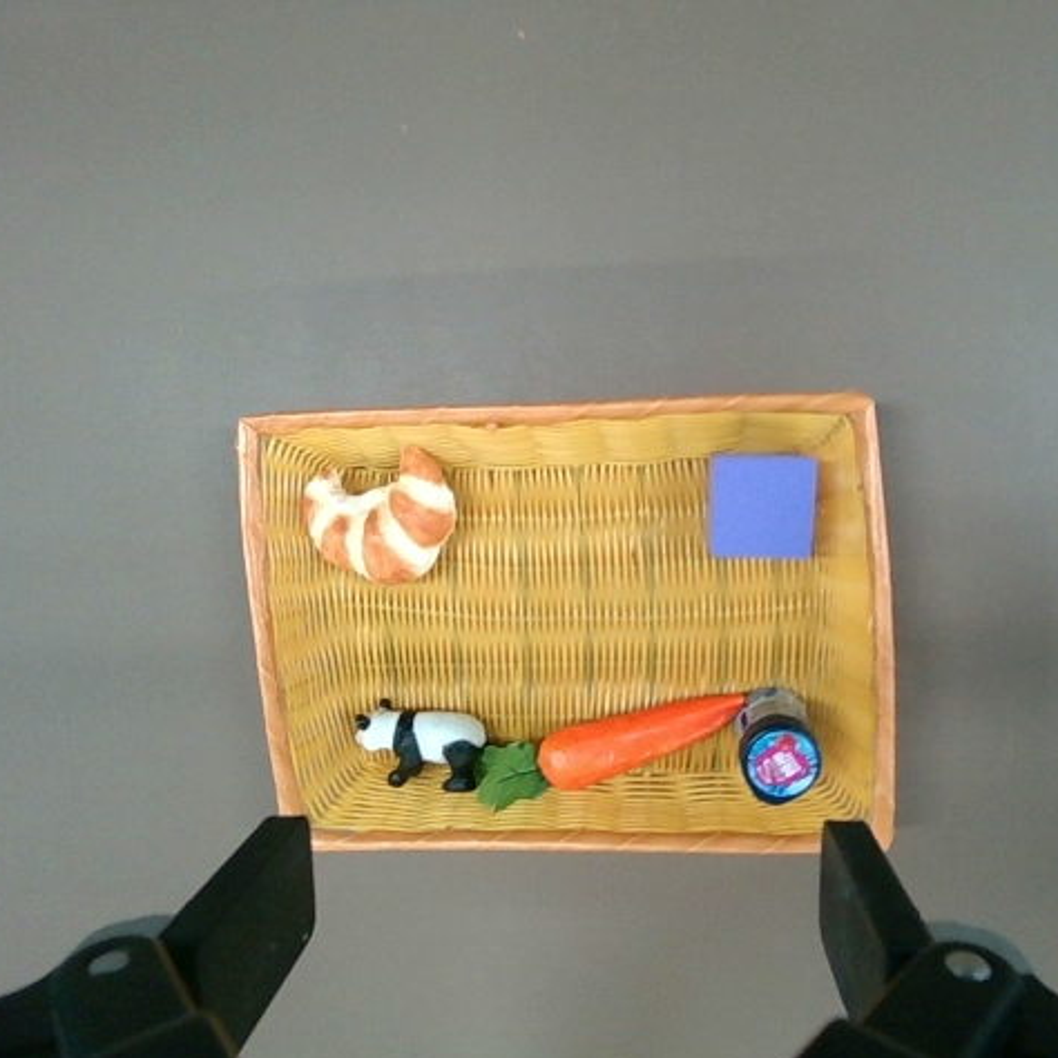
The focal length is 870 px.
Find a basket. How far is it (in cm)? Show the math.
Location: (576, 601)
Edge pixels: (255, 642), (888, 620)
Size in the image = sqrt((888 - 255)**2 + (642 - 620)**2) = 633 px
Actual size ~ 39.7 cm
Depth = focal length * actual size / size in the image = 870 * 39.7 / 633 = 54.6 cm
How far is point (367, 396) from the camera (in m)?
0.595
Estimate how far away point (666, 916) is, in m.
0.614
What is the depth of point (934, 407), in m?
0.569
